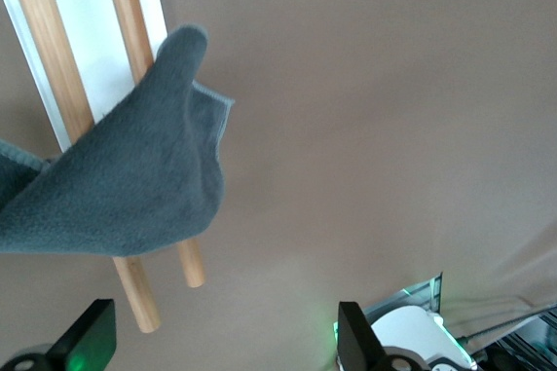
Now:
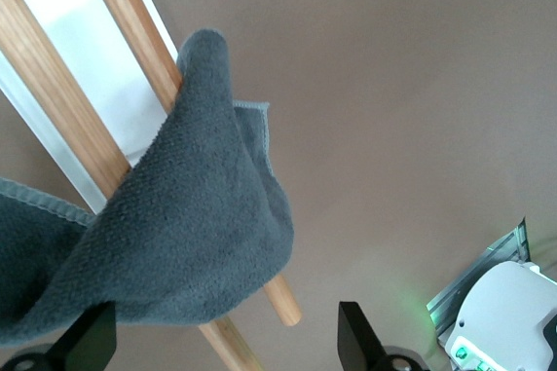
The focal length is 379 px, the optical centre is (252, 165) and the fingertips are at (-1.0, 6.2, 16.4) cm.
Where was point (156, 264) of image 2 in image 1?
[89, 207]
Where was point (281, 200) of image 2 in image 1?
[217, 182]
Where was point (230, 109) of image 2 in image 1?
[182, 101]
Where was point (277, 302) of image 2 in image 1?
[185, 263]
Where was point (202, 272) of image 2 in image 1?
[124, 220]
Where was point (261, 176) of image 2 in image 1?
[203, 159]
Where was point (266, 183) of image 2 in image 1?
[208, 165]
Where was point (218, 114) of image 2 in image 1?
[168, 104]
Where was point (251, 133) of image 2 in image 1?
[211, 121]
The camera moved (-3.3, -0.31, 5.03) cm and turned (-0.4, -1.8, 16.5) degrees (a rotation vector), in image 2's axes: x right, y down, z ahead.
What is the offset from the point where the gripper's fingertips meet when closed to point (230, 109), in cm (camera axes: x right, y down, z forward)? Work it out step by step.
Match in image 1: (182, 101)
Lens distortion: small
With the camera's turn undone = (182, 101) rotated by (0.4, 1.8, -16.5) degrees = (178, 119)
Shift in x = 178 - 230 = -52 px
Pixels from centre = 178 - 252 = -74 px
Depth = (focal length * move right - pixels from centre * move ahead) / shift = (379 * (-3.3) - (-74) * 5.03) / (-52) = (-1250.7 - (-372.22)) / (-52) = -878.48 / (-52) = 16.9 cm
Right of the camera = (x - centre x) * depth / focal length = (230 - 252) * 16.9 / 379 = -1.0 cm
Down from the camera = (y - centre y) * depth / focal length = (109 - 165) * 16.9 / 379 = -2.5 cm
Offset = (right, down, depth) - fingertips = (-1.0, -2.5, 16.9) - (-1.0, 6.2, 16.4) = (0.0, -8.7, 0.5) cm
Between the fingers? no
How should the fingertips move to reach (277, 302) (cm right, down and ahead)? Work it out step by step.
Match in image 1: (185, 263)
Lens distortion: small
With the camera's turn undone = (185, 263) rotated by (0.4, 1.8, -16.5) degrees = (227, 273)
Shift in x = 227 - 277 = -50 px
Pixels from centre = 227 - 252 = -25 px
Depth = (focal length * move right - pixels from centre * move ahead) / shift = (379 * (-3.3) - (-25) * 5.03) / (-50) = (-1250.7 - (-125.75)) / (-50) = -1124.95 / (-50) = 22.5 cm
Right of the camera = (x - centre x) * depth / focal length = (277 - 252) * 22.5 / 379 = 1.5 cm
Down from the camera = (y - centre y) * depth / focal length = (302 - 165) * 22.5 / 379 = 8.1 cm
Offset = (right, down, depth) - fingertips = (1.5, 8.1, 22.5) - (-1.0, 6.2, 16.4) = (2.5, 1.9, 6.1) cm
Between the fingers? no
